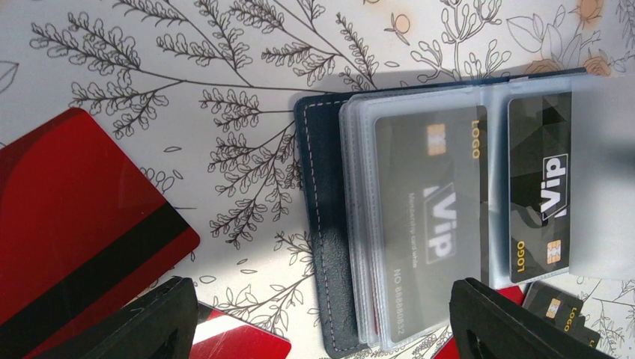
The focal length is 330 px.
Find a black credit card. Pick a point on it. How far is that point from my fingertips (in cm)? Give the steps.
Where the fingertips would meet: at (325, 295), depth ≈ 9.5 cm
Black credit card: at (538, 112), depth ≈ 14.0 cm
Forward = object depth - fingertip depth = 14.0 - 9.5 = 4.5 cm
Right of the fingertips ≈ 9.4 cm
Down from the fingertips ≈ -6.3 cm
Distance = √(forward² + right² + down²) = √(4.5² + 9.4² + (-6.3)²) = 12.2 cm
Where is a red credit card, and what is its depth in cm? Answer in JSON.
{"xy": [96, 235], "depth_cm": 9.5}
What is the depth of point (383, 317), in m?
0.120
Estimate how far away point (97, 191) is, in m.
0.094
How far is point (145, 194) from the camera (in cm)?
9.9
